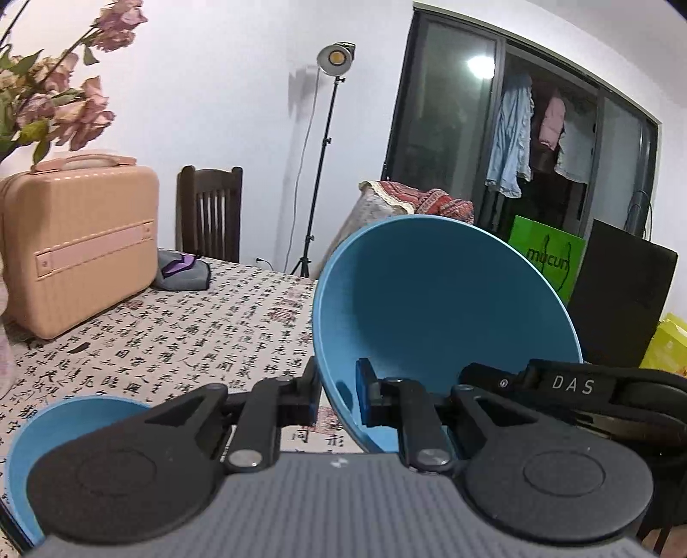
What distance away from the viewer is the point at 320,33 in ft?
5.345

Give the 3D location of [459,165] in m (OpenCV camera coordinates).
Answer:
(0.816, -0.826, 2.004)

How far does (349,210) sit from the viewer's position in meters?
1.938

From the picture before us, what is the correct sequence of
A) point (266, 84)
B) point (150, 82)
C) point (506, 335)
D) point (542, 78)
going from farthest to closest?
point (542, 78) > point (266, 84) > point (150, 82) > point (506, 335)

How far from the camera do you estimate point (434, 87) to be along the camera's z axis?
6.015 feet

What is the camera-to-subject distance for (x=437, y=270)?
0.638 feet

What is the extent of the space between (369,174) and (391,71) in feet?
2.395

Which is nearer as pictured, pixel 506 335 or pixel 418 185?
pixel 506 335

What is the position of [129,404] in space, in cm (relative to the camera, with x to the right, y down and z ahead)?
(-16.4, 9.2, 19.7)

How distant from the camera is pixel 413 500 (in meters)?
0.048

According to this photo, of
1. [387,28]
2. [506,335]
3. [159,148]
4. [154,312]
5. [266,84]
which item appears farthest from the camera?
[387,28]

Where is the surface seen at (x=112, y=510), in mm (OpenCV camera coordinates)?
(-41, 40, 35)

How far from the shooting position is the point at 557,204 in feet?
9.121

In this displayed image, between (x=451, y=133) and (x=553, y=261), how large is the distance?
1.664 m

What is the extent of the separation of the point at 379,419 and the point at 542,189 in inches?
137.73

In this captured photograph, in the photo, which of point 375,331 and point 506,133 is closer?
point 375,331

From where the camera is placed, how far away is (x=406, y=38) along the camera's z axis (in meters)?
1.641

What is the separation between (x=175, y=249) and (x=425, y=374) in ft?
3.091

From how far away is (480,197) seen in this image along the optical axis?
2.021m

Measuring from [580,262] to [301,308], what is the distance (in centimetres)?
66.5

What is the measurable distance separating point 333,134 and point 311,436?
1806 mm

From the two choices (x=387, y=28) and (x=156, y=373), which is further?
(x=387, y=28)

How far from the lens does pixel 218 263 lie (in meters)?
0.793
